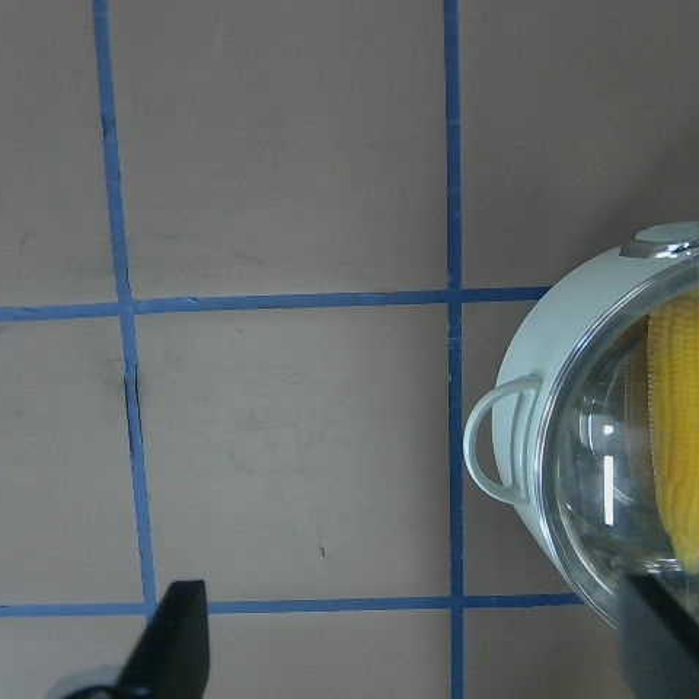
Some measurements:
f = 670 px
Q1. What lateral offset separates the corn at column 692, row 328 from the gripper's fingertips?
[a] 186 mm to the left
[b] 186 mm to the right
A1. b

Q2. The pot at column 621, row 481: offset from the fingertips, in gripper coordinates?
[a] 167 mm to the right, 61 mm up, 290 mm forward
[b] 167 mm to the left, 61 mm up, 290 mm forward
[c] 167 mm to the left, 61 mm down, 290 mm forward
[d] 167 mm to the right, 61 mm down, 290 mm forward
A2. d

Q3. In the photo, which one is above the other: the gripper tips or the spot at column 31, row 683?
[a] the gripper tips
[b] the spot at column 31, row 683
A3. a

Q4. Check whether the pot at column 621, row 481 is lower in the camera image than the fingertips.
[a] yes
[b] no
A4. b

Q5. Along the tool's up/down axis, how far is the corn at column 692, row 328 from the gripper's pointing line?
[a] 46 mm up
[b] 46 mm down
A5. a

